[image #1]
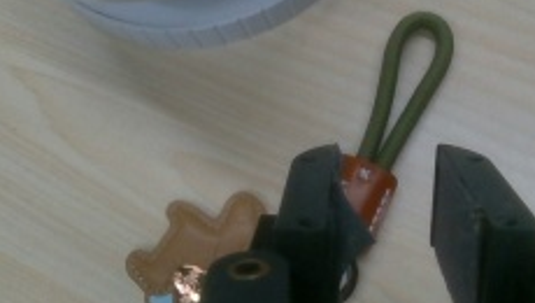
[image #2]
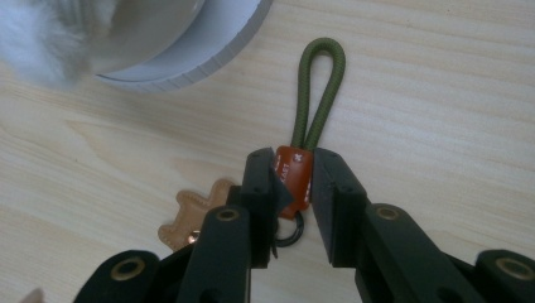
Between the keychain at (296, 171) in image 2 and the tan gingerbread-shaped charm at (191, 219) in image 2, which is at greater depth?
the tan gingerbread-shaped charm
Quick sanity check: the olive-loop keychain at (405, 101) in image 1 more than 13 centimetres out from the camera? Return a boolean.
true
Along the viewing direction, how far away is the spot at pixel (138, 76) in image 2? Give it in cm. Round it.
17 centimetres
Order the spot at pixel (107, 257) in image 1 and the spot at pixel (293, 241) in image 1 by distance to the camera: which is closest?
the spot at pixel (293, 241) in image 1
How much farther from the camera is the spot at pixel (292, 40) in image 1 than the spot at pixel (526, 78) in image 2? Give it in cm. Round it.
7 centimetres
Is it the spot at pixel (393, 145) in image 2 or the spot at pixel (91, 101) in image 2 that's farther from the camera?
the spot at pixel (91, 101) in image 2
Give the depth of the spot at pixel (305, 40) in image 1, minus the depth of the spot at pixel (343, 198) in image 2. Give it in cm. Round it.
14 centimetres
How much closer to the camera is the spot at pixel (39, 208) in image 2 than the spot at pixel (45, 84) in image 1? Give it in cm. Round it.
4 centimetres
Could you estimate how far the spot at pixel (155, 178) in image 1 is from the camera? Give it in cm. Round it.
22 centimetres
